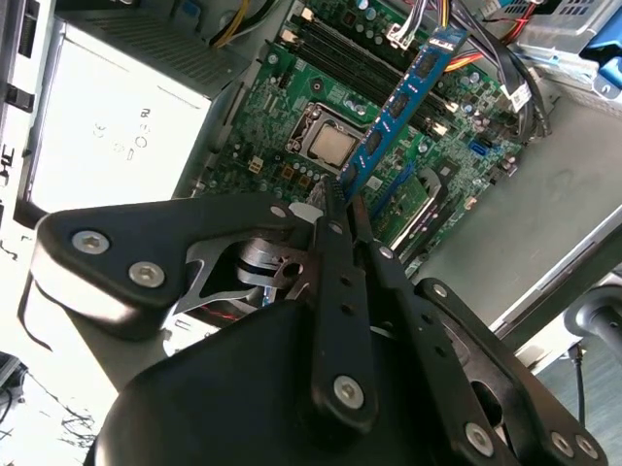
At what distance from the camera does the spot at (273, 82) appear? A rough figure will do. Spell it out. Thirty-three centimetres.
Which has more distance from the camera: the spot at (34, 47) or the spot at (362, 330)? The spot at (34, 47).
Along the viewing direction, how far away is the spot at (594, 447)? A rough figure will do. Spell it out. Eight centimetres.
